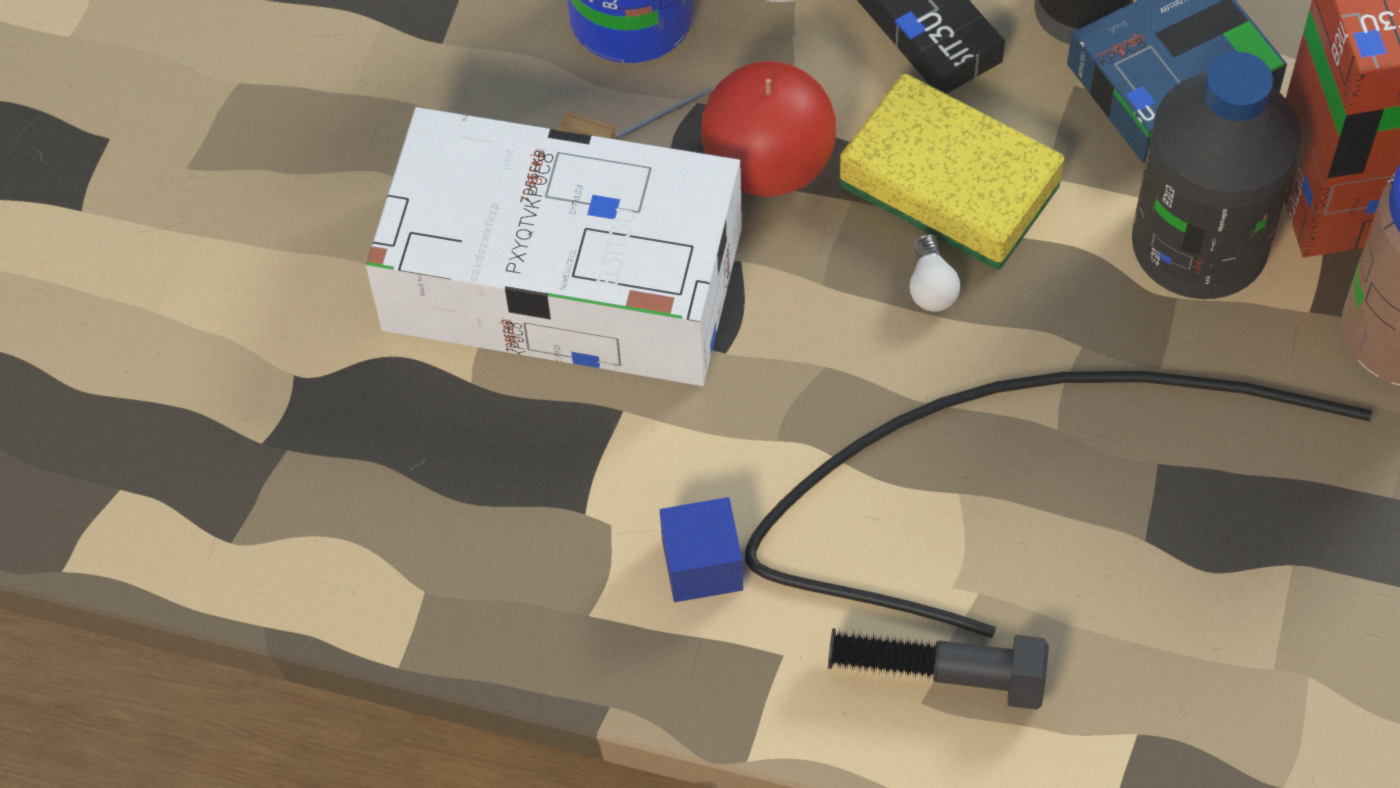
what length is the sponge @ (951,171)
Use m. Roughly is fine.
0.1 metres.
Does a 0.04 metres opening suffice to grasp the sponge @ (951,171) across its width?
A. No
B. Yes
A. No
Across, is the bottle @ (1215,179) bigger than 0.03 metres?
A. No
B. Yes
B. Yes
